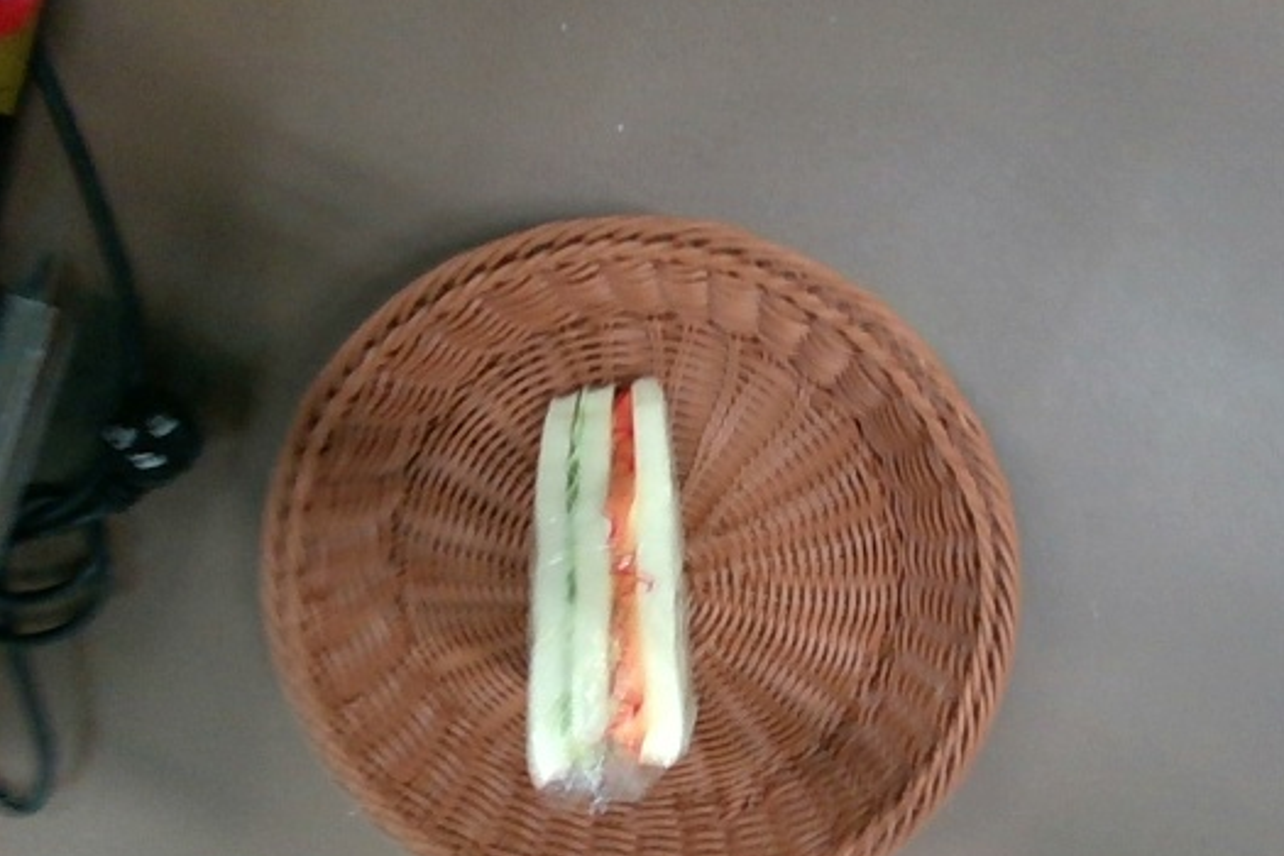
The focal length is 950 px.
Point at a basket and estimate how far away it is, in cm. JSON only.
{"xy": [898, 619], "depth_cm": 40.7}
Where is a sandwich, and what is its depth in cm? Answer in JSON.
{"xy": [605, 593], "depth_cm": 32.4}
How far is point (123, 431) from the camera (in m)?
0.380
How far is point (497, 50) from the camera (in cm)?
36.5
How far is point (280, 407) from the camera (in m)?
0.404
